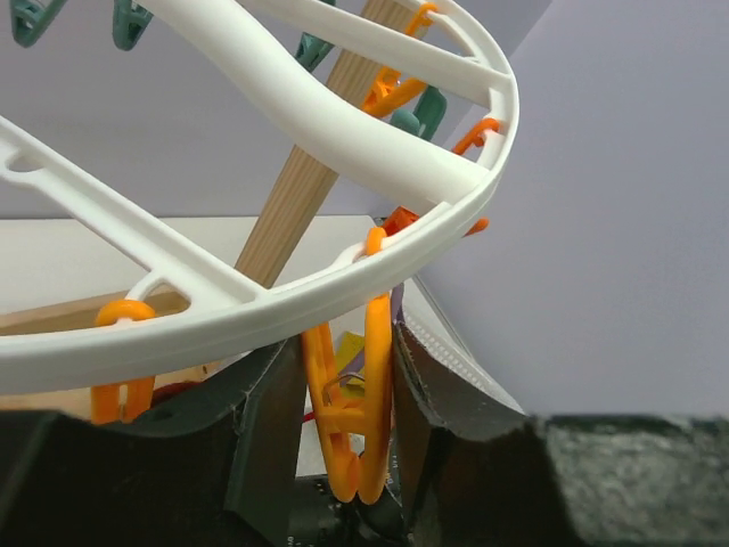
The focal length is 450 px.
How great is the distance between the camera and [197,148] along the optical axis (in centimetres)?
66.3

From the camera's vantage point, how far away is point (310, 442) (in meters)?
0.615

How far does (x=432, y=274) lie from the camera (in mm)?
1023

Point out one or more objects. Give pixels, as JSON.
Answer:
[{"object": "ring", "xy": [342, 137]}, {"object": "orange clip", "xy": [382, 393]}]

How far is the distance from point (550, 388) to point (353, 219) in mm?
539

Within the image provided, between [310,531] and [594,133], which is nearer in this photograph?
[310,531]

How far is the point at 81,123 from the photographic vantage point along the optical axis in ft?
1.783

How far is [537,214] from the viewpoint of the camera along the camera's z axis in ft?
2.705

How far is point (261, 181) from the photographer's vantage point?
2.585 ft

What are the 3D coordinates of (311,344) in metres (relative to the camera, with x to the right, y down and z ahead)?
(-0.015, 0.020, 0.133)

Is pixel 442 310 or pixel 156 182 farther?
pixel 442 310

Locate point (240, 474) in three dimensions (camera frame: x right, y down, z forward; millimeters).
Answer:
(-20, 32, 72)

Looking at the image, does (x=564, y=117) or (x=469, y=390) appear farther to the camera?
(x=564, y=117)

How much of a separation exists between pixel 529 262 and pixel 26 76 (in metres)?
0.790

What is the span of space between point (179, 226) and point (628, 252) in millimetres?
736

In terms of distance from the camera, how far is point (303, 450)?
602mm

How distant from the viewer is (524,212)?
2.767ft

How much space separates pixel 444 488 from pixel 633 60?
2.751 feet
